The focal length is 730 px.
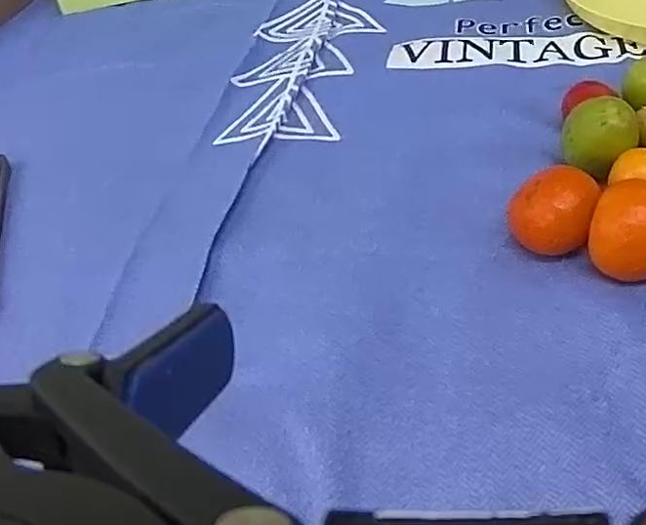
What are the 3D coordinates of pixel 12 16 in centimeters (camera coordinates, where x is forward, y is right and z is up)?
(71.2, -34.9, 24.8)

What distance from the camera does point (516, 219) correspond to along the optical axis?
313 millimetres

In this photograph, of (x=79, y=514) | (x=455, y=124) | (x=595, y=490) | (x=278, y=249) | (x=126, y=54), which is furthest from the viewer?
(x=126, y=54)

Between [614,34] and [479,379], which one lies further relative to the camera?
[614,34]

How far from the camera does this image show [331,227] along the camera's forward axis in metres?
0.36

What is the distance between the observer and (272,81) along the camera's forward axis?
474 mm

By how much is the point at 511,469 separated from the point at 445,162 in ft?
0.60

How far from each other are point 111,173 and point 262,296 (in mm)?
164

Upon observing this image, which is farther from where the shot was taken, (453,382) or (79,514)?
(453,382)

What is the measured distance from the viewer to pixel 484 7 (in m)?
0.49

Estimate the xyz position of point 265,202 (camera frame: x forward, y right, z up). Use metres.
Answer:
(0.390, -0.031, 0.031)

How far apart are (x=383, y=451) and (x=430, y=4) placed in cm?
35.3

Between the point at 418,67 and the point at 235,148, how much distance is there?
0.417ft

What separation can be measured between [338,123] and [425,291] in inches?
5.77

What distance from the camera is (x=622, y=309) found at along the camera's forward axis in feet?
0.92

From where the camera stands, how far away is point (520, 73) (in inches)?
16.56

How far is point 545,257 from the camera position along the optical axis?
31.4 centimetres

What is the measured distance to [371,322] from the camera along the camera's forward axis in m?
0.32

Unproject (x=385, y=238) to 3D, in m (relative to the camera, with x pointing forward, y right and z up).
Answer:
(0.348, 0.030, 0.011)

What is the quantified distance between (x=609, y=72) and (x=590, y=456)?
0.832 ft

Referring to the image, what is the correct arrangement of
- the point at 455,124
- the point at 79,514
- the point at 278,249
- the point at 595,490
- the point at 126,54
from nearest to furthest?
the point at 79,514 < the point at 595,490 < the point at 278,249 < the point at 455,124 < the point at 126,54

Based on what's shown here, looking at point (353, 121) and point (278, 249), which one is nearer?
point (278, 249)

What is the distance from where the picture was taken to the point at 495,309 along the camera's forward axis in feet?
0.99
